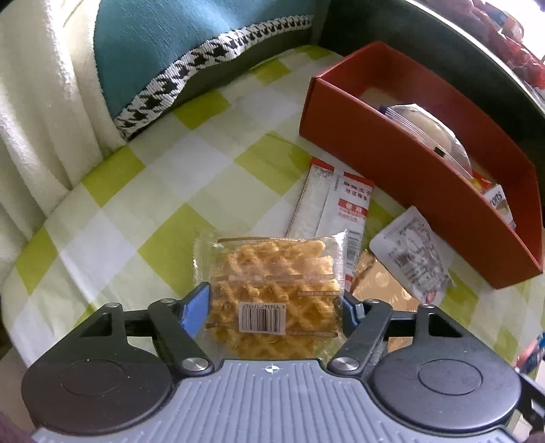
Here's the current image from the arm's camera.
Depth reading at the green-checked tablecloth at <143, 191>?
19.6 centimeters
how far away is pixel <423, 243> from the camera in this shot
19.4 centimeters
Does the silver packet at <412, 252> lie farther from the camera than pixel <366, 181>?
No
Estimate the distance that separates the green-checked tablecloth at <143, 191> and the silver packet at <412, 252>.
23.2 centimeters
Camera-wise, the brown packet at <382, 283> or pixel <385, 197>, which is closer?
The brown packet at <382, 283>
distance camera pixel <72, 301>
15.5 centimeters
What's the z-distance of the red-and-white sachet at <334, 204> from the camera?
20.1 centimeters
